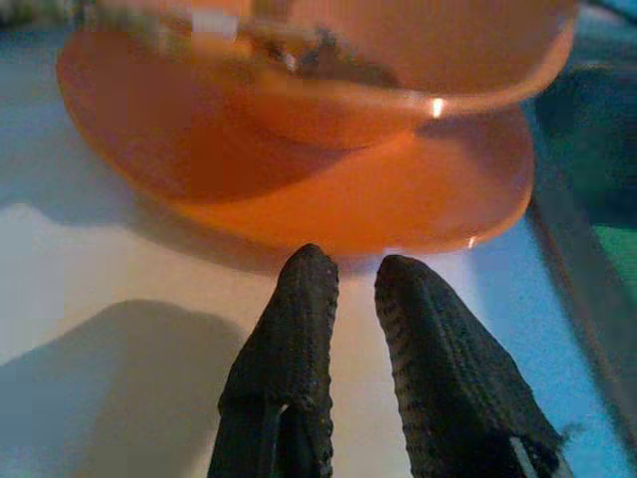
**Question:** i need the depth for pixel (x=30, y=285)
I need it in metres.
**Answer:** 0.13 metres

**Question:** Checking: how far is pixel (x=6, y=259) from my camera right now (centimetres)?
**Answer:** 14 centimetres

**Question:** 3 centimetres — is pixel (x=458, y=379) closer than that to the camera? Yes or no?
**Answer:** No

